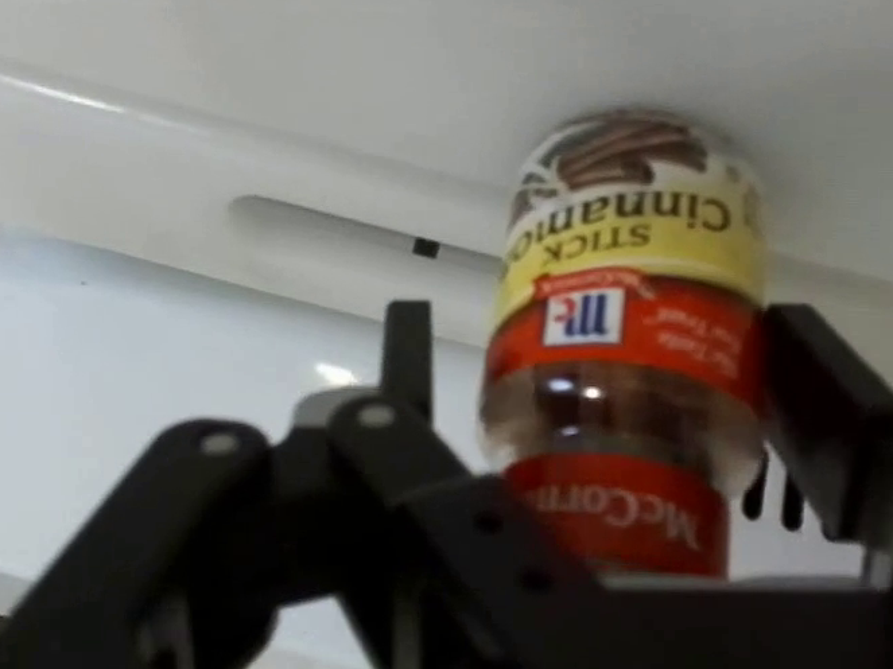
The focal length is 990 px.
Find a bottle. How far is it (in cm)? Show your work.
Pixel: (617, 412)
Edges: (495, 333), (758, 348)
Apparent size = sqrt((758 - 495)^2 + (348 - 333)^2) = 263 px
Real size: about 3.9 cm
Depth = focal length * real size / apparent size = 990 * 3.9 / 263 = 14.7 cm
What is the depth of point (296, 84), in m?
0.184
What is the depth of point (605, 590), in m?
0.087
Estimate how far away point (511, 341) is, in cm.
15.2
